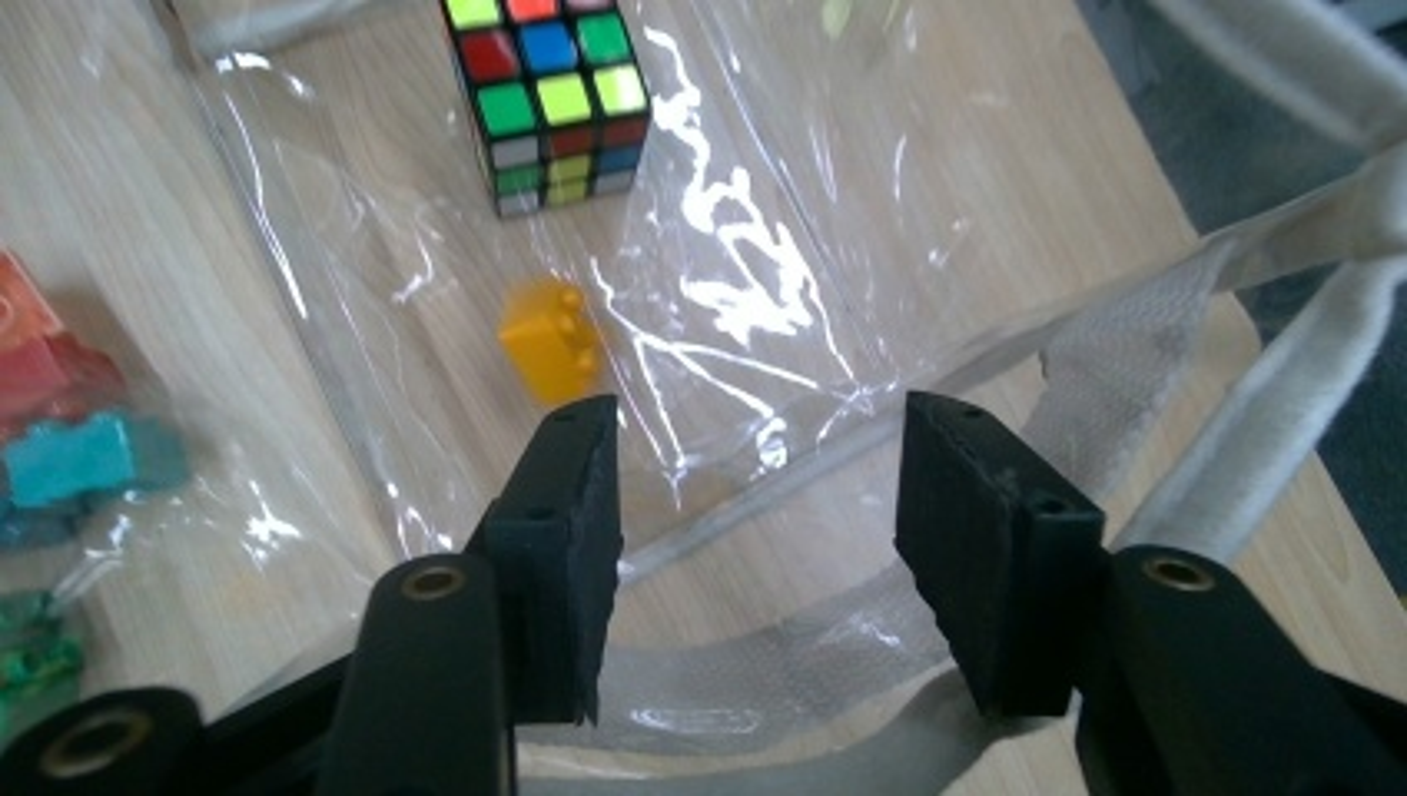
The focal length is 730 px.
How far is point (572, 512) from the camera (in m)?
0.07
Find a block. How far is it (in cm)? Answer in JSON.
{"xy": [549, 339], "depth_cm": 24.1}
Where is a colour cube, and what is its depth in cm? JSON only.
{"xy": [545, 54], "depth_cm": 22.8}
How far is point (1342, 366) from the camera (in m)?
0.09
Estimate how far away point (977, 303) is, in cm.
31.1
